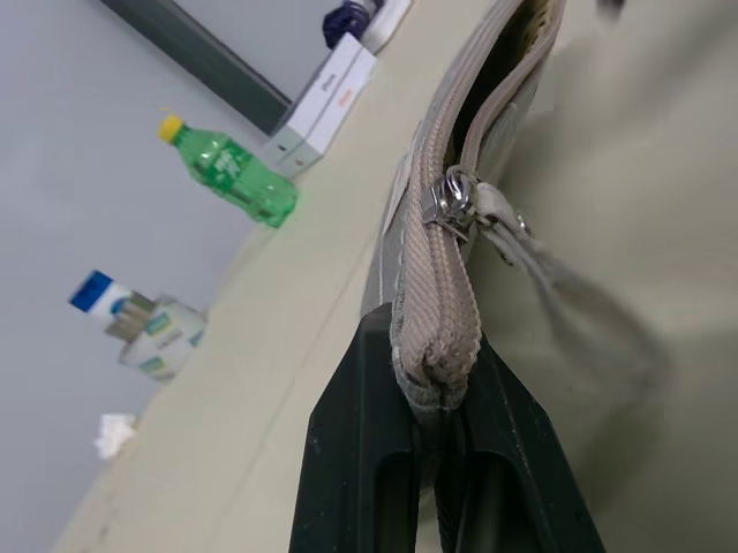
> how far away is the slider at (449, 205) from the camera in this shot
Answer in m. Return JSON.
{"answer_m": 0.076}
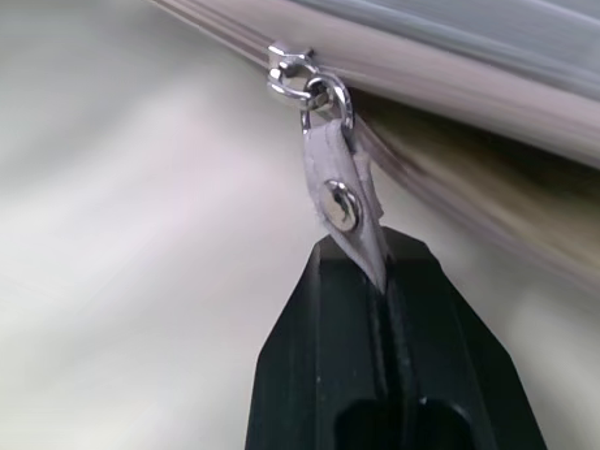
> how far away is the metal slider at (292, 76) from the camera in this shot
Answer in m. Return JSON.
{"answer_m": 0.078}
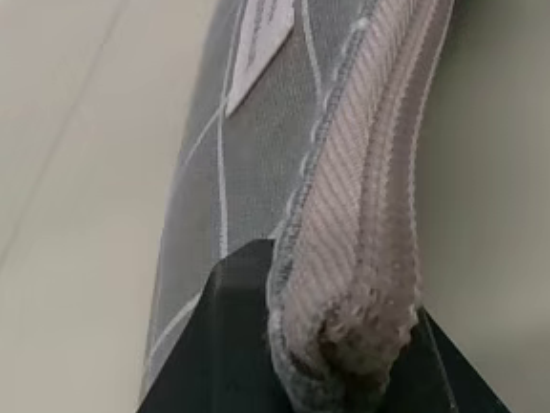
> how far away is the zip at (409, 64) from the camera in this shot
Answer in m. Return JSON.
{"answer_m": 0.085}
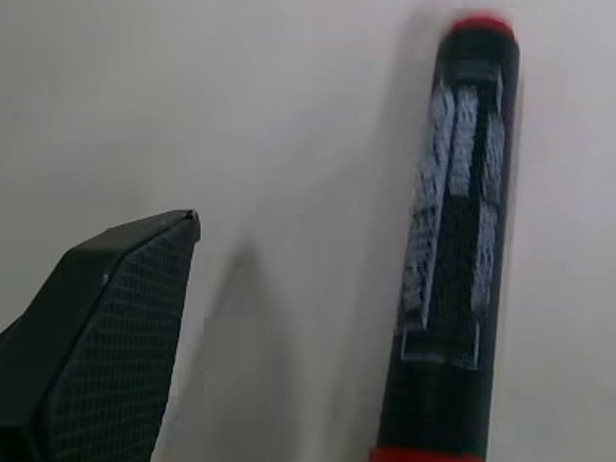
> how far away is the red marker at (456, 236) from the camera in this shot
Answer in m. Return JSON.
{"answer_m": 0.112}
